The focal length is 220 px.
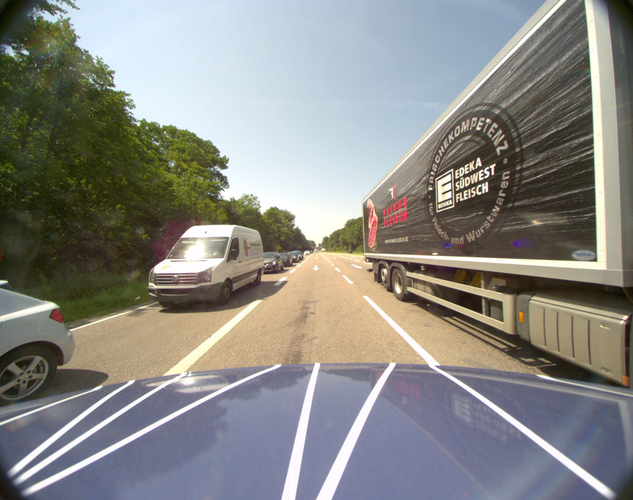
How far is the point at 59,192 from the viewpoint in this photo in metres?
12.2

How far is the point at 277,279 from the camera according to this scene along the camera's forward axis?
13.1 metres

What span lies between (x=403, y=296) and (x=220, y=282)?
16.8 feet

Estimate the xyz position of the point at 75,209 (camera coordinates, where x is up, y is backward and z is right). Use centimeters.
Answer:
(248, -1278, -1390)

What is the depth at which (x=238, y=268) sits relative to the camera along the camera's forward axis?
25.3 ft

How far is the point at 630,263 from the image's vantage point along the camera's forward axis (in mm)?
1625

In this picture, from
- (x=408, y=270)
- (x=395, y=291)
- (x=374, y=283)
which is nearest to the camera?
(x=408, y=270)

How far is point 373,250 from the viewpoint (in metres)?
8.55

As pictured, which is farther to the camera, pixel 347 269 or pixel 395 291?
pixel 347 269

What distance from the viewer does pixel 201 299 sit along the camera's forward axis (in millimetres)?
5828

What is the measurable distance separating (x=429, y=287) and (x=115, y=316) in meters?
8.26

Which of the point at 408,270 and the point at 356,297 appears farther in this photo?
the point at 356,297

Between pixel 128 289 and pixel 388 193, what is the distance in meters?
10.6

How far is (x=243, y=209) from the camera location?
131 feet

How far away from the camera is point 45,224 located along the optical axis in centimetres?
1230

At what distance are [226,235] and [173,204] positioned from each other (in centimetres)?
2604

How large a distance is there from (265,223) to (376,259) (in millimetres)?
51969

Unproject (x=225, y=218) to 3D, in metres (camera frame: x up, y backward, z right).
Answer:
(5.25, -34.79, -14.39)

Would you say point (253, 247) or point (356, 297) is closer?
point (356, 297)

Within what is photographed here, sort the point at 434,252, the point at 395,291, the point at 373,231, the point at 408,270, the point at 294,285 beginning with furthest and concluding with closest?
the point at 294,285, the point at 373,231, the point at 395,291, the point at 408,270, the point at 434,252

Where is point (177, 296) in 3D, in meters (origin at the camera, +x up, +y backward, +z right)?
(-1.15, -5.79, -3.65)

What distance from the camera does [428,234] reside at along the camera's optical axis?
440cm

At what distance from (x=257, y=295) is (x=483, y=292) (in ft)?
23.9
